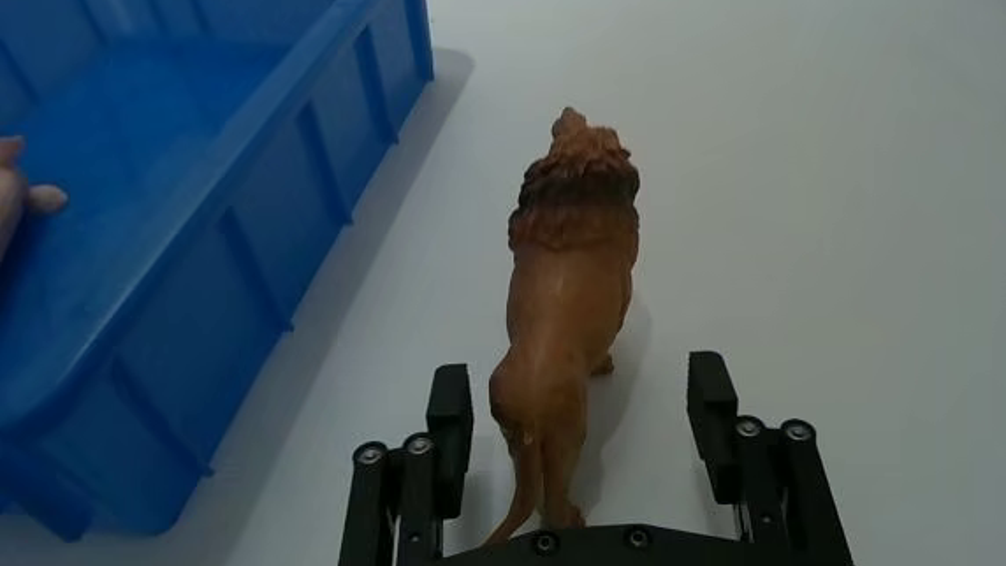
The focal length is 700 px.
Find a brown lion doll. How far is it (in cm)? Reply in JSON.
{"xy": [563, 261], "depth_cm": 16.5}
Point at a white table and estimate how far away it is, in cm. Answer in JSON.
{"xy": [915, 136], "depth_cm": 28.5}
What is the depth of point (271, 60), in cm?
32.1
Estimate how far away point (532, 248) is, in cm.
17.0
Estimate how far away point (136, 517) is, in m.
0.162
